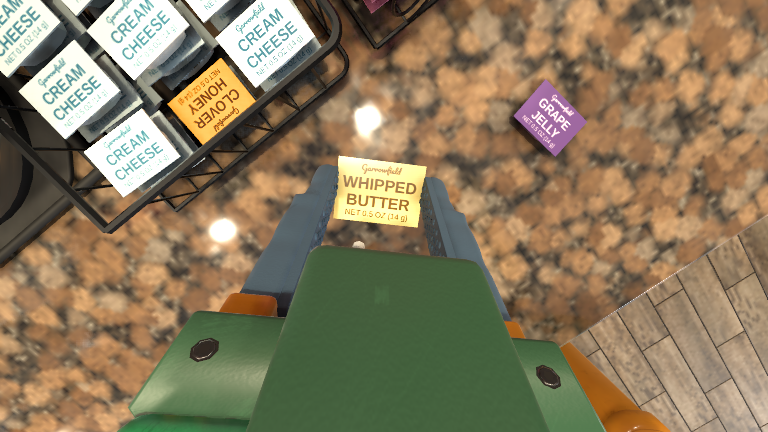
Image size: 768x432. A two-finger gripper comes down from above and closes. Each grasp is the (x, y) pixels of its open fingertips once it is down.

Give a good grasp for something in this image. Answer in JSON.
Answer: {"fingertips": [[517, 147], [566, 92]]}

